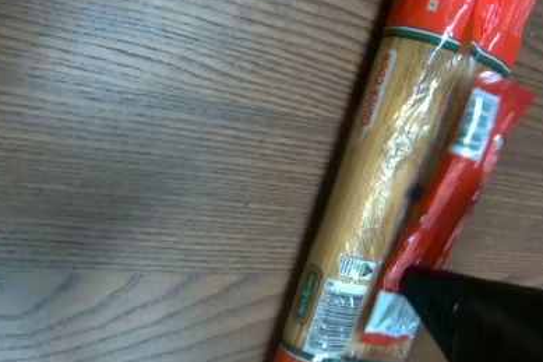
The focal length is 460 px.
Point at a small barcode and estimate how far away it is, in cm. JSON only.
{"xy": [480, 111], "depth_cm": 23.4}
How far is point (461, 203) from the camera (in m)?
0.24
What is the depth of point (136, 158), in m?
0.21
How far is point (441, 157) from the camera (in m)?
0.24
